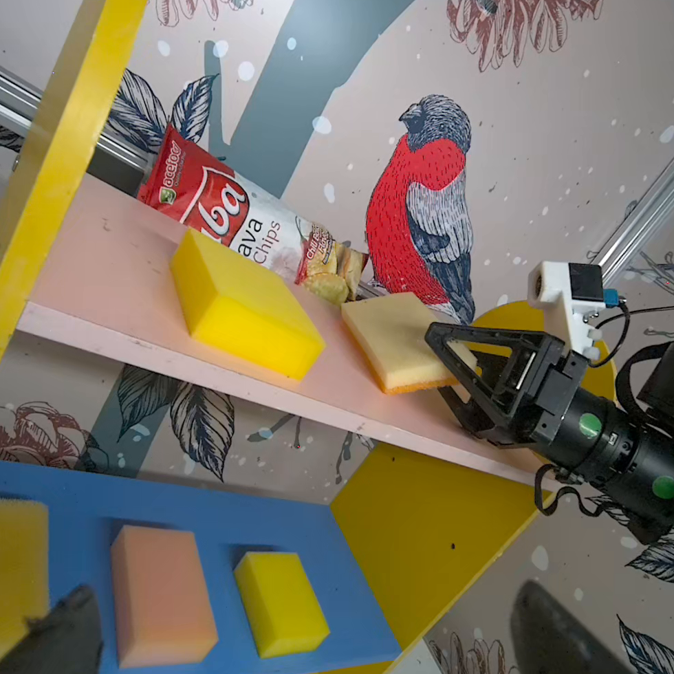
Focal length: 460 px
Suppose both were swapped for identical balls at the same spots. Which ball would appear tinier, the small yellow block at [289, 629] or the yellow sponge at [244, 314]? Answer: the small yellow block
Suppose both were swapped for identical balls at the same spots. Which ball would appear tinier, the small yellow block at [289, 629] or the yellow sponge at [244, 314]? Answer: the small yellow block
Which of the small yellow block at [289, 629] or the yellow sponge at [244, 314] has the larger y coordinate if y increases downward in the image? Answer: the small yellow block
